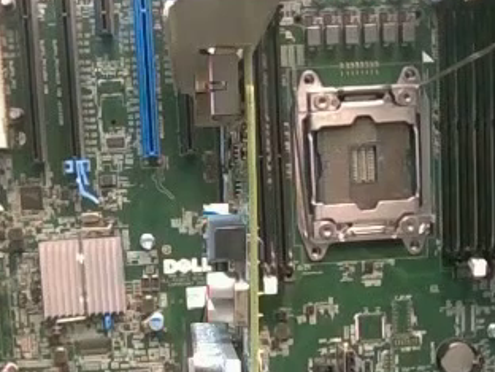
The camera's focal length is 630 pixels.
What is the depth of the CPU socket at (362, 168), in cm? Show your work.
Real size ≈ 8.4 cm
Edge pixels: (359, 86), (365, 240)
Size in the image = √((365 - 359)² + (240 - 86)²) = 154 px
Depth = focal length × real size / size in the image = 630 × 8.4 / 154 = 34.4 cm
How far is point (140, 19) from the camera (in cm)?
32.8
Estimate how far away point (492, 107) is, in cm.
34.4
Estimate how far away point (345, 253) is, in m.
0.350
